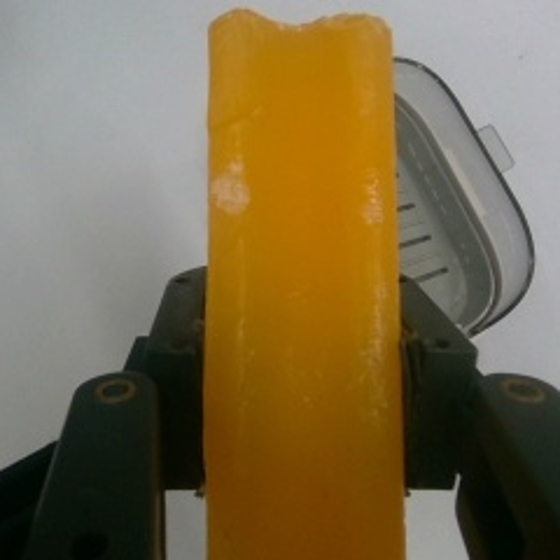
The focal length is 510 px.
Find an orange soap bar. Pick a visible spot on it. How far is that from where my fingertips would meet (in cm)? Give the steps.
Where the fingertips would meet: at (284, 309), depth ≈ 11.2 cm
Orange soap bar: at (302, 325), depth ≈ 7.5 cm
Ahead = object depth − fingertip depth = 7.5 − 11.2 = -3.7 cm
Right of the fingertips ≈ 0.0 cm
Down from the fingertips ≈ 0.0 cm
Distance = √(ahead² + right² + down²) = √((-3.7)² + 0.0² + 0.0²) = 3.7 cm
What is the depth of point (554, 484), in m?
0.053
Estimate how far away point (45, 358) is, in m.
0.227
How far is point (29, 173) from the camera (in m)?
0.249
